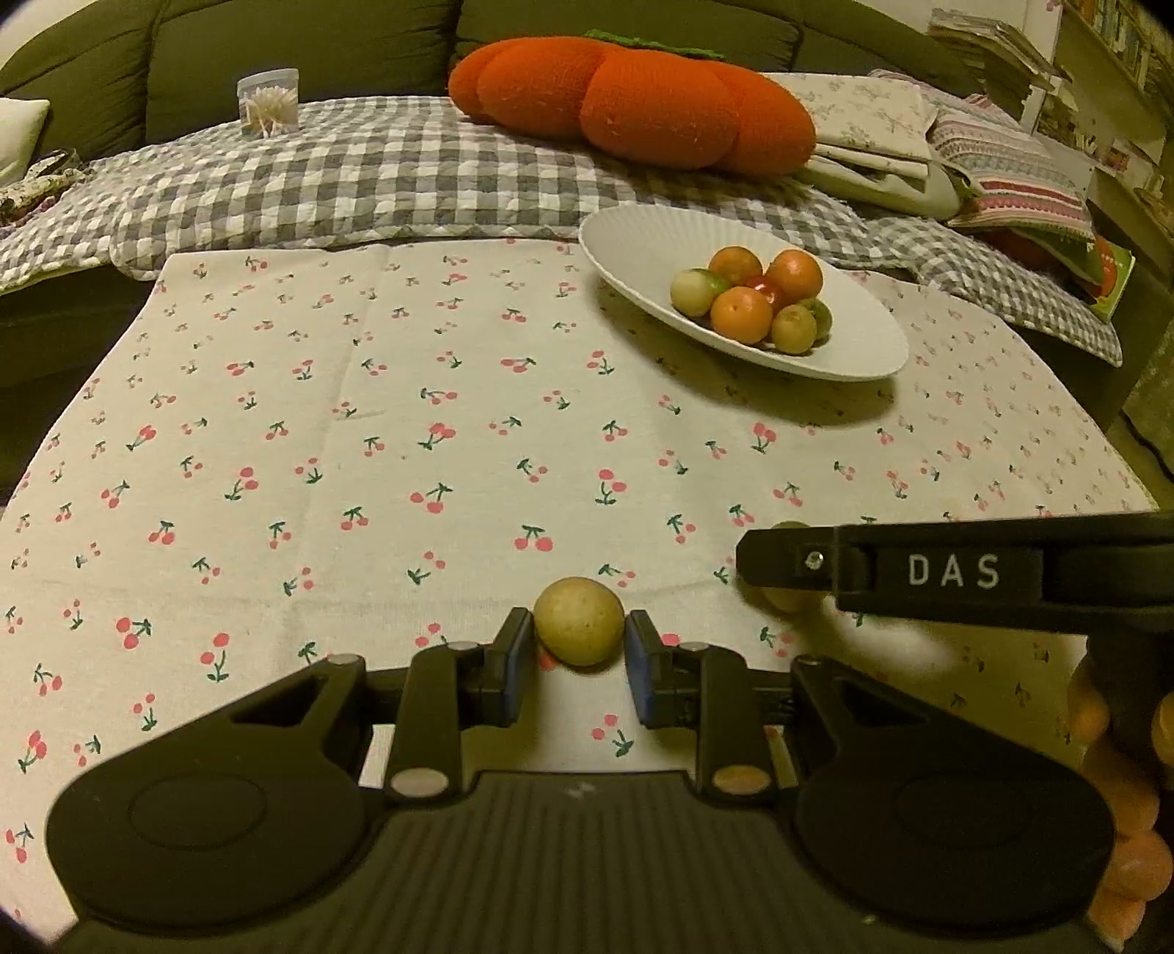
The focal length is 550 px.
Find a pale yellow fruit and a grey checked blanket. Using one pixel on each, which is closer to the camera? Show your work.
Pale yellow fruit: at (579, 621), depth ~ 14.6 cm
Grey checked blanket: at (330, 183), depth ~ 32.8 cm
Depths: 14.6 < 32.8
Closer to the camera: pale yellow fruit
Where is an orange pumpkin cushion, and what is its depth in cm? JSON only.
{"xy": [630, 100], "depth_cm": 33.0}
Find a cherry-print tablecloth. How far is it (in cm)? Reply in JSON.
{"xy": [366, 439], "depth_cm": 21.7}
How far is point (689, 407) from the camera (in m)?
0.26
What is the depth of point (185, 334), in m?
0.26
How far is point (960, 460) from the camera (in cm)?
26.3
